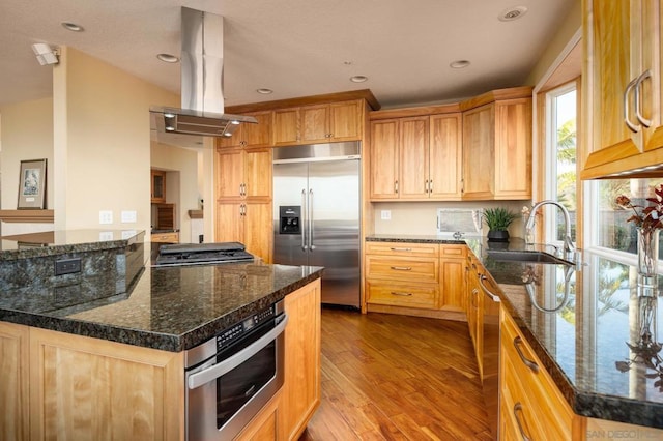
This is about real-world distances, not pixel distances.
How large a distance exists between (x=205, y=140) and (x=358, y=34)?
2076mm

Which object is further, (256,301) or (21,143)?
(21,143)

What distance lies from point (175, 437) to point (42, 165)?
4791mm

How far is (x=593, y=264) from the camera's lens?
5.91 ft

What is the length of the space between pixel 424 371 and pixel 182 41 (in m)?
2.91

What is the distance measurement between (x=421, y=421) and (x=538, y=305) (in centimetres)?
121

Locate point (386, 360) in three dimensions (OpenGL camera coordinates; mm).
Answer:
(431, -1090, -2602)

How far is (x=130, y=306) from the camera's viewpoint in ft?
3.60

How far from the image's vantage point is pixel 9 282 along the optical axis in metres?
1.21

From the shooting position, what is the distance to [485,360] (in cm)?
176

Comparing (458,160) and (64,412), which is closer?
(64,412)

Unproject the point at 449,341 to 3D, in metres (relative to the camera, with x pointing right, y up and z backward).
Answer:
(1.05, -1.08, -3.00)

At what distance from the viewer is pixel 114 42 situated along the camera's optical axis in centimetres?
275

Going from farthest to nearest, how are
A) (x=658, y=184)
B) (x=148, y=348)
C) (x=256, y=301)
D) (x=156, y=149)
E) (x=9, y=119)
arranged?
(x=156, y=149), (x=9, y=119), (x=658, y=184), (x=256, y=301), (x=148, y=348)

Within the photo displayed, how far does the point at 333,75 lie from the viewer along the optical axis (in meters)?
3.38

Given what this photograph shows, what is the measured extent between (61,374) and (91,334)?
21cm

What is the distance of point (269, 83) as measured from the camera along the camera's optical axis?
360 cm

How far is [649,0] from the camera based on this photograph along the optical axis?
2.89 ft

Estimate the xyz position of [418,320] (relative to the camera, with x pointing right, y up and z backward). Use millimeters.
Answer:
(932, -1077, -3609)

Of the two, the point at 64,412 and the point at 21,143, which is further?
the point at 21,143

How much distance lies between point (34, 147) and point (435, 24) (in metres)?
4.95

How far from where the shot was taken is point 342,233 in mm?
3908

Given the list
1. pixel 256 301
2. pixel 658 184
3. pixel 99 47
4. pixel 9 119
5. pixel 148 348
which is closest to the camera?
pixel 148 348
